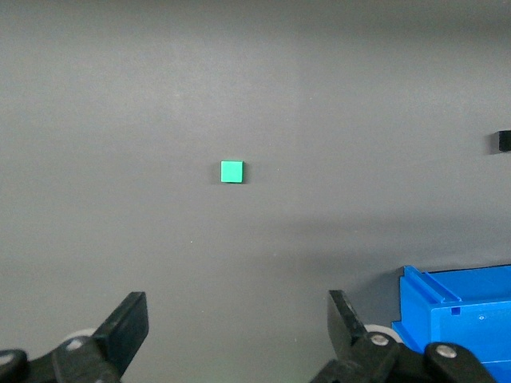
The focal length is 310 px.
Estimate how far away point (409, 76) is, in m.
0.528
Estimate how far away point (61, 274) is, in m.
0.599
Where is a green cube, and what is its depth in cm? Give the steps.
Location: (231, 169)
Edges: (220, 171), (242, 172)
Span in the image = sqrt((242 - 220)**2 + (172 - 171)**2) = 22 px
Actual span ~ 3.7 cm
Depth = focal length * actual span / span in the image = 310 * 3.7 / 22 = 52.1 cm
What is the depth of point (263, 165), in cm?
55.8
